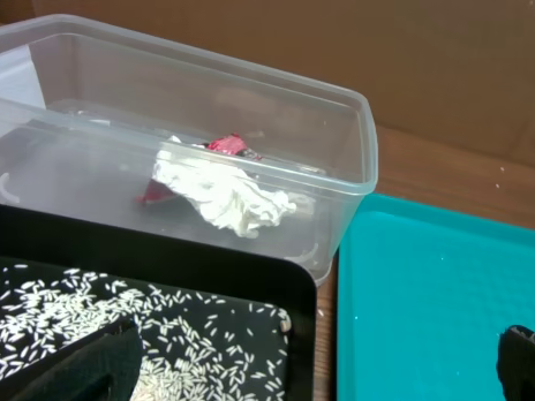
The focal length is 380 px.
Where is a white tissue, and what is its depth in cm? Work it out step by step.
Position in the image: (236, 206)
Opposite edges: (157, 161), (278, 223)
Size in the image = sqrt((278 - 157)^2 + (223 - 161)^2) = 136 px
Actual size: about 9.2 cm
Distance = focal length * actual size / size in the image = 380 * 9.2 / 136 = 25.7 cm
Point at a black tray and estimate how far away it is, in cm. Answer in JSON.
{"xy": [4, 231], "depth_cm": 24.8}
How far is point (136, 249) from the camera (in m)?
0.259
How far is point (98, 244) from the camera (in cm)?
25.6
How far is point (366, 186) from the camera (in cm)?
25.4
